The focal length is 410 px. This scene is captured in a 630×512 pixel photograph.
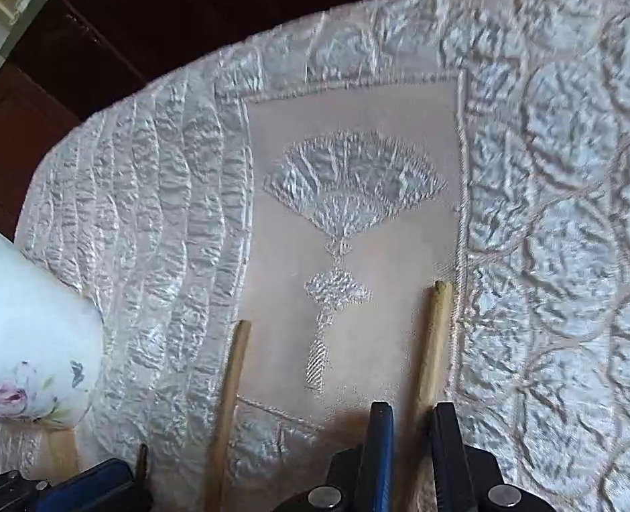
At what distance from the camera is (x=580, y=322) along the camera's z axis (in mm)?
103

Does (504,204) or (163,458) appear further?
(163,458)

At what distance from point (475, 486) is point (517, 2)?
0.152m

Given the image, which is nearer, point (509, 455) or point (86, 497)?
point (509, 455)

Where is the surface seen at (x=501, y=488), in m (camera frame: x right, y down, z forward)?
(0.036, 0.047, 0.068)

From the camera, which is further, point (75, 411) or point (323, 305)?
point (75, 411)

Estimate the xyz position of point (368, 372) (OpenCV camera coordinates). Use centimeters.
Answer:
(1.8, 3.9, 13.6)

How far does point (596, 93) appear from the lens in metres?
0.103

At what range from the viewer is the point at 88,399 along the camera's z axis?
8.86 inches

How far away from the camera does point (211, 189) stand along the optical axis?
205 mm

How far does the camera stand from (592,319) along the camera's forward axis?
10.1 centimetres

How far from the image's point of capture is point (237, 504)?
0.140 meters

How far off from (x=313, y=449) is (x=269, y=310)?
5.9cm

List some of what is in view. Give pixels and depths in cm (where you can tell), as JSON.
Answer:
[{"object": "cup", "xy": [19, 340]}, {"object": "outer chopstick", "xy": [434, 345], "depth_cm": 12.6}, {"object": "fan-embroidered panel", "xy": [352, 211], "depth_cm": 16.0}]

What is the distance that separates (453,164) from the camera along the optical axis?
0.135 meters

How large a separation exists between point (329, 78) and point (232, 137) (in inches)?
2.28

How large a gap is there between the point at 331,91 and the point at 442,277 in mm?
87

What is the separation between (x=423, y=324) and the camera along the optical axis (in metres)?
0.131
